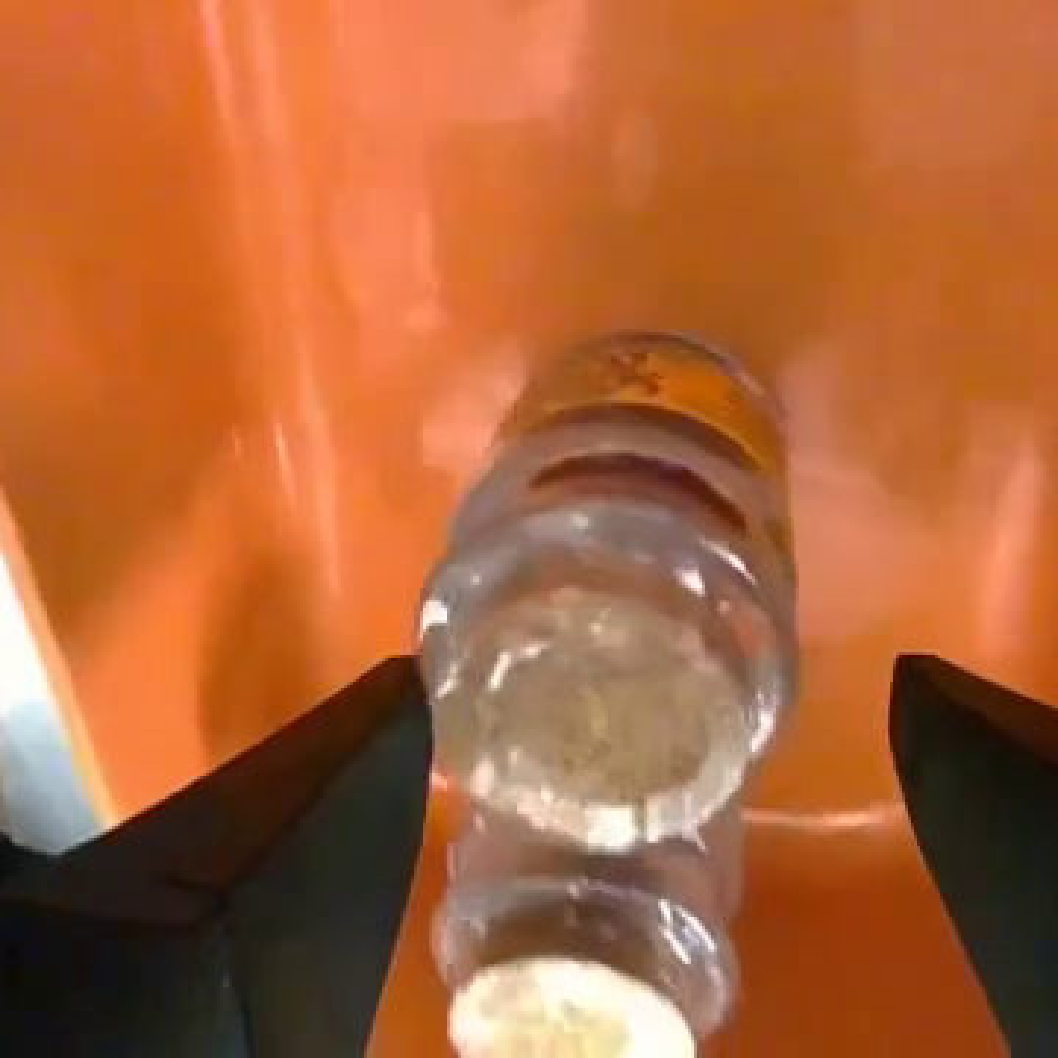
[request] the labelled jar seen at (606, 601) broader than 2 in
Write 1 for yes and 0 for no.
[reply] 0
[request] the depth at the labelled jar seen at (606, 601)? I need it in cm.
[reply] 9.2 cm
